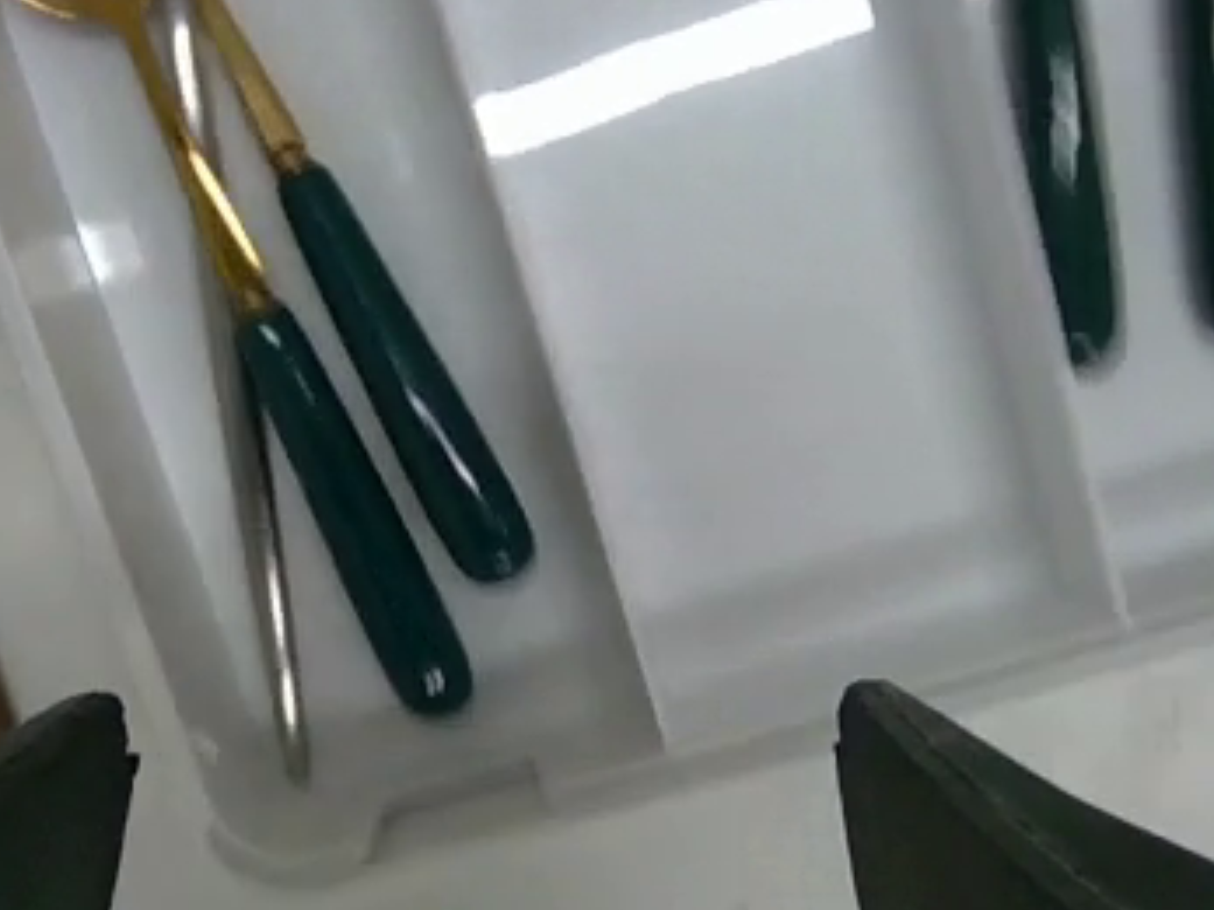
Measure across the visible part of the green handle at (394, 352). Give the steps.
Real size ≈ 8.1 cm
Endpoints: (301, 165), (506, 575)
Size in the image = √((506 − 301)² + (575 − 165)²) = 458 px
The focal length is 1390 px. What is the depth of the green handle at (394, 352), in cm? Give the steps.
Depth = focal length × real size ÷ size in the image = 1390 × 8.1 ÷ 458 = 24.6 cm
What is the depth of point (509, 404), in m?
0.26
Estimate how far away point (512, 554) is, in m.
0.25
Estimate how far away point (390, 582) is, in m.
0.25
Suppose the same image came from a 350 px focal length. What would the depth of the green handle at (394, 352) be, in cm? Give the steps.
Depth = focal length × real size ÷ size in the image = 350 × 8.1 ÷ 458 = 6.2 cm
